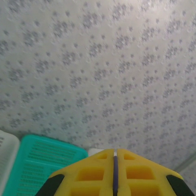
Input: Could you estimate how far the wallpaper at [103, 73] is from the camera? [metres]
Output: Roughly 0.55 metres
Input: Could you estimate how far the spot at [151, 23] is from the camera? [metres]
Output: Roughly 0.48 metres
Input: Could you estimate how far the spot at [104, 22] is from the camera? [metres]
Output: Roughly 0.46 metres
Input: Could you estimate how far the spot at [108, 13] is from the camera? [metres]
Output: Roughly 0.45 metres
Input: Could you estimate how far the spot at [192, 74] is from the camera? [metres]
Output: Roughly 0.60 metres
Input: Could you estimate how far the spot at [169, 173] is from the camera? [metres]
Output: Roughly 0.06 metres
